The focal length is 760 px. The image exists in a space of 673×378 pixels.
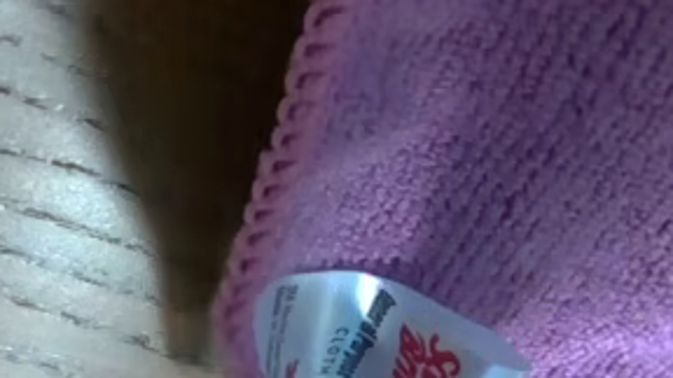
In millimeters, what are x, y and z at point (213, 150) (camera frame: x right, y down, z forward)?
(-14, -4, 83)

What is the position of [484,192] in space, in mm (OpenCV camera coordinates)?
(16, 0, 86)

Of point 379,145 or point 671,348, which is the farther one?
point 671,348

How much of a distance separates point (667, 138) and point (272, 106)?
0.04 meters

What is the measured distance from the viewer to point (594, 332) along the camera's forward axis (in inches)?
3.95

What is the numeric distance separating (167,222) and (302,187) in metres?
0.02

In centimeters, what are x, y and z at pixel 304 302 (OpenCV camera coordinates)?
(-0.4, 1.3, 9.0)

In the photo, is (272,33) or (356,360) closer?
(272,33)

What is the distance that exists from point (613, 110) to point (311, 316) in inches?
1.58

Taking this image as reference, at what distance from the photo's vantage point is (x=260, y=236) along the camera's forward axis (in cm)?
8.4

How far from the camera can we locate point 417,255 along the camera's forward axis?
0.09 m

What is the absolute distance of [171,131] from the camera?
0.267ft

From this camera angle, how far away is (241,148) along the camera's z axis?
0.08 m

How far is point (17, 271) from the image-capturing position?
0.09 meters

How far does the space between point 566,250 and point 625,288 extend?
0.01 m

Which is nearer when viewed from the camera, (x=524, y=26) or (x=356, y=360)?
(x=524, y=26)

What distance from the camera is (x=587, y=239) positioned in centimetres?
9.2

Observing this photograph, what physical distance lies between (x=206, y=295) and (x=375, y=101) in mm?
36

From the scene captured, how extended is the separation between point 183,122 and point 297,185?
1.4 centimetres

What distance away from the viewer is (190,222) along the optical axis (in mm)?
89

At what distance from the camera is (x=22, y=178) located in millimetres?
82
